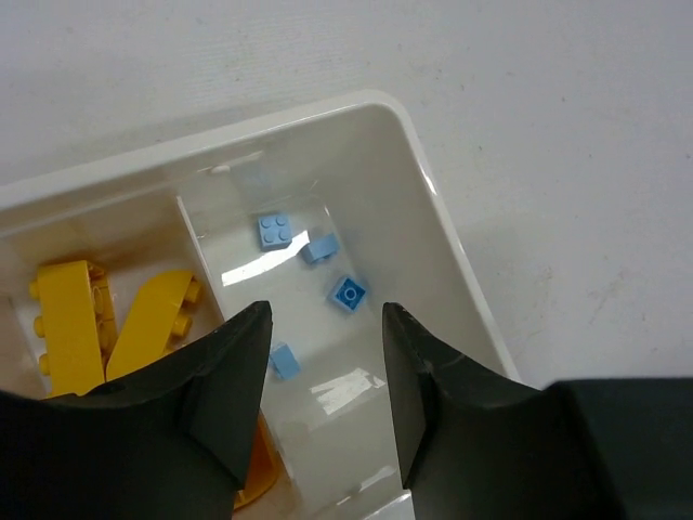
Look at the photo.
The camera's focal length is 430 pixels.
Estimate depth: point (167, 389).
1. 4.0 cm
2. 7.3 cm
3. 23.9 cm
4. 13.2 cm
Answer: 2.
Estimate depth: point (329, 439).
1. 23.0 cm
2. 32.3 cm
3. 63.6 cm
4. 45.3 cm
Answer: 1.
Estimate depth: point (18, 126).
1. 20.9 cm
2. 37.4 cm
Answer: 1.
Estimate depth: point (2, 238).
1. 9.3 cm
2. 13.9 cm
3. 4.1 cm
4. 6.2 cm
Answer: 2.
